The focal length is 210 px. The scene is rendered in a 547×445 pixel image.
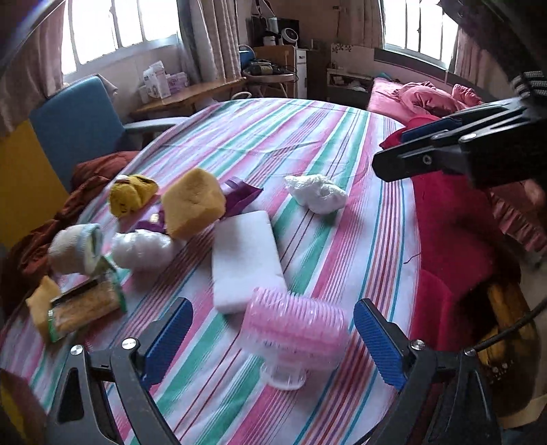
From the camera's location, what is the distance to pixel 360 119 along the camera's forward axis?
1.431 feet

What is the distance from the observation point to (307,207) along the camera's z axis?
0.234 meters

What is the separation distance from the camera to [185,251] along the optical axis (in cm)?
21.1

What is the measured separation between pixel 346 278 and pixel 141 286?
0.662 ft

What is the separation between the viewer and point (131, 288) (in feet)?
0.602

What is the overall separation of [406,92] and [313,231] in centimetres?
115.3

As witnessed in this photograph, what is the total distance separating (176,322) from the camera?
0.289ft

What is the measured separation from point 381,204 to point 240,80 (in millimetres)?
1145

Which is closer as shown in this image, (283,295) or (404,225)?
(283,295)

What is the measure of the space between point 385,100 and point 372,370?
126.8cm

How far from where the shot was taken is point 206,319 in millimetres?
161

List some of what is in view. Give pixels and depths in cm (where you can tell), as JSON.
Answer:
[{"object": "rolled sock", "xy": [77, 248]}, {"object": "pink ribbed plastic cup", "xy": [296, 330], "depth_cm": 11.4}, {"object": "pink bed", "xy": [424, 99], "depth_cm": 64.1}, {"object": "striped tablecloth", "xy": [308, 144], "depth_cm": 34.3}, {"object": "white foam block", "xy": [244, 258], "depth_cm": 17.6}, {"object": "packaged scourer", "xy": [84, 310]}]

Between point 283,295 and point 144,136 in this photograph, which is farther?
point 144,136

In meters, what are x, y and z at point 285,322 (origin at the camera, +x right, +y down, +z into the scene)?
(0.008, 0.048, 0.116)

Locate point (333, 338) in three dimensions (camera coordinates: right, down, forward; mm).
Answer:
(36, 58, 111)

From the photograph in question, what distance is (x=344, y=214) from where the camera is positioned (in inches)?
8.78

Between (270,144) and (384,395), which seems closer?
(384,395)

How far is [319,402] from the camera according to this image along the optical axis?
111mm
